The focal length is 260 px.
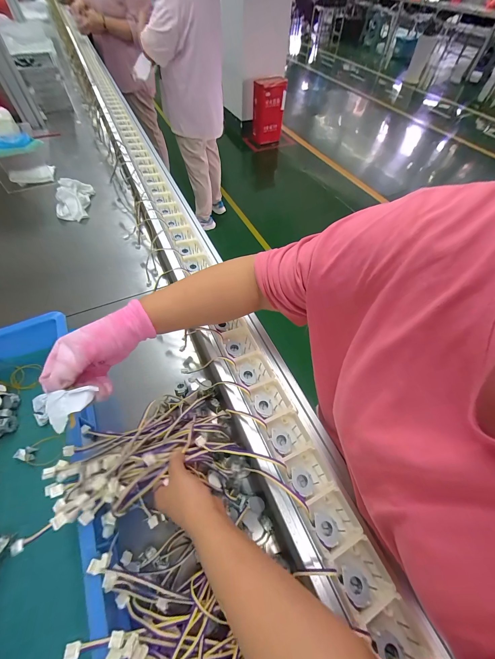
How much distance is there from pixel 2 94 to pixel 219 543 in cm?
186.6

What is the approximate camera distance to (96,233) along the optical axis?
846 mm

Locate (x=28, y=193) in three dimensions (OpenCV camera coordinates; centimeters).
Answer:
(-77.6, -48.1, 91.9)

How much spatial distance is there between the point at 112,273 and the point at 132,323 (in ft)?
2.521

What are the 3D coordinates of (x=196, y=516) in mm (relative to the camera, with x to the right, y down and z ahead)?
(-57, 207, 286)

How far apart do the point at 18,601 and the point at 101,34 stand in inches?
92.78

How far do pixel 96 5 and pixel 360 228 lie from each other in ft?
7.047

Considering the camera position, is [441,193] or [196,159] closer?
[441,193]

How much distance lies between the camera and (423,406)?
206 millimetres

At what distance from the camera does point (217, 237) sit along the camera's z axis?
2.100 meters

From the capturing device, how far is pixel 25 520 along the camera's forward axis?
0.415m

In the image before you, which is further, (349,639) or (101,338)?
(101,338)

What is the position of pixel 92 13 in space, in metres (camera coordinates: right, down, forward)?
(-0.811, -1.655, 1.357)

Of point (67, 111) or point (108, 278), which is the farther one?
point (67, 111)

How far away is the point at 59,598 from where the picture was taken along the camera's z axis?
0.376 metres

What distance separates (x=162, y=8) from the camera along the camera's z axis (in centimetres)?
102.6

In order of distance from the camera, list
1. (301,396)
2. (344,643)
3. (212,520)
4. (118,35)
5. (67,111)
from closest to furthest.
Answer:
1. (344,643)
2. (212,520)
3. (301,396)
4. (67,111)
5. (118,35)

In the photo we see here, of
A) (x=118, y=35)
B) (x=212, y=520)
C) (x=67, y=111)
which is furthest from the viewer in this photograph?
(x=118, y=35)

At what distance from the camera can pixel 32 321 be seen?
0.476 metres

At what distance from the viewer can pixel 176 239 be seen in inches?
21.87

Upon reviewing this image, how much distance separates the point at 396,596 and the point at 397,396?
0.689 feet

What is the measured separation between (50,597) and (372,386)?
1.759 feet

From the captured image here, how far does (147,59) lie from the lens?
1.249 m
